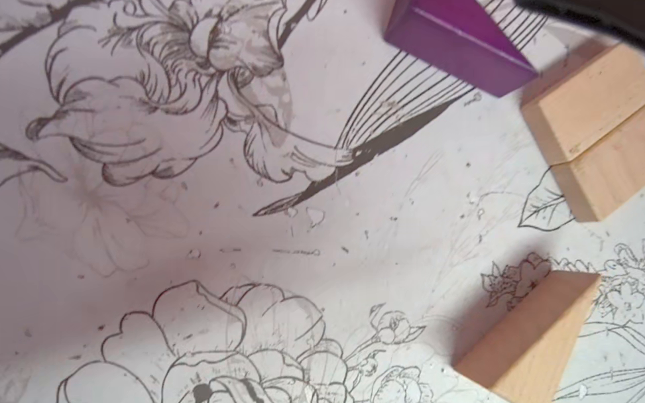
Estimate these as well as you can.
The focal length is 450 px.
### Estimate how far from the lens point (137, 325) is. Roughly is fine. Don't use digits.
seventeen centimetres

### Estimate how far from the lens point (575, 172) is. Roughly is fine. Don't use digits.
nineteen centimetres

### Estimate how far from the lens point (622, 92) is. Roughly is fine. Don't use digits.
twenty centimetres

### Estimate how far from the lens point (187, 131) is. Roughly is fine. Don't use digits.
eighteen centimetres

### Estimate how far from the lens point (485, 193) is. Roughly is fine. Don't use digits.
twenty centimetres

### Estimate how far from the lens point (80, 337) is. Roughly is fine. Don't use digits.
sixteen centimetres

### Report the depth value at point (313, 136). Roughly is fine. Don't use digits.
eighteen centimetres

